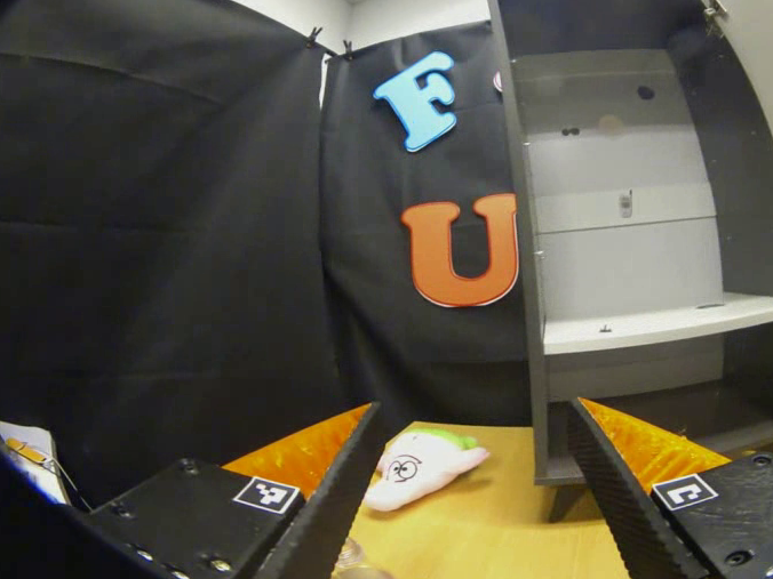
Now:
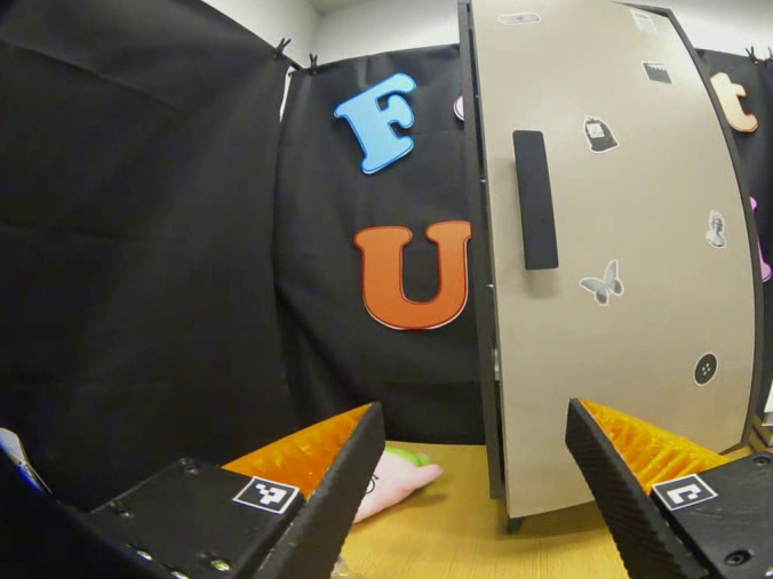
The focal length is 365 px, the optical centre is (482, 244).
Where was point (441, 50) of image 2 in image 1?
[476, 27]
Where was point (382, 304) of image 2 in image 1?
[432, 282]
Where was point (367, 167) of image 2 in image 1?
[411, 145]
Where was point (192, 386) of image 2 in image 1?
[236, 372]
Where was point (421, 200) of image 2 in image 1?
[468, 174]
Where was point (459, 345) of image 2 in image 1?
[512, 321]
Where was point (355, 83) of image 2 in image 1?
[392, 65]
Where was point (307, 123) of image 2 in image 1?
[347, 107]
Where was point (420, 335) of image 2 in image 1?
[471, 312]
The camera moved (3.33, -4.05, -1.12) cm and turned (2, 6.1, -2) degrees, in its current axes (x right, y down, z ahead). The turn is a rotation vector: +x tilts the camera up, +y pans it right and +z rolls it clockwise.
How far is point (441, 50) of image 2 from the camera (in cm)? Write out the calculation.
In image 1: (476, 27)
Lens distortion: too large to triangulate
Depth ~ 102.1 cm
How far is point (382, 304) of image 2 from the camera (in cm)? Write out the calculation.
In image 1: (432, 282)
Lens distortion: too large to triangulate
Depth ~ 87.6 cm
